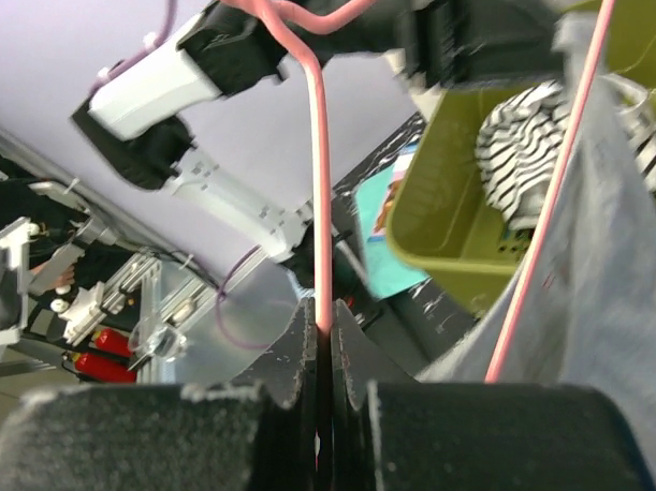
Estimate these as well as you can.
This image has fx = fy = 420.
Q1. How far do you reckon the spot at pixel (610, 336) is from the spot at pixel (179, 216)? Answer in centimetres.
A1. Approx. 80.3 cm

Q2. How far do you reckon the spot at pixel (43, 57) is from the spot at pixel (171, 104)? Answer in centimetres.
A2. Approx. 43.7 cm

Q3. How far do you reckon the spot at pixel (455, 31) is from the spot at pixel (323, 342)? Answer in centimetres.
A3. Approx. 21.7 cm

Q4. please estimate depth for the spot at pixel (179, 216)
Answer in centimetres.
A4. Approx. 87.4 cm

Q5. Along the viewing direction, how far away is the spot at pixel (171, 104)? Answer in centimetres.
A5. Approx. 40.4 cm

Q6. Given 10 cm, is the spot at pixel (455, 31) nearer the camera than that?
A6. No

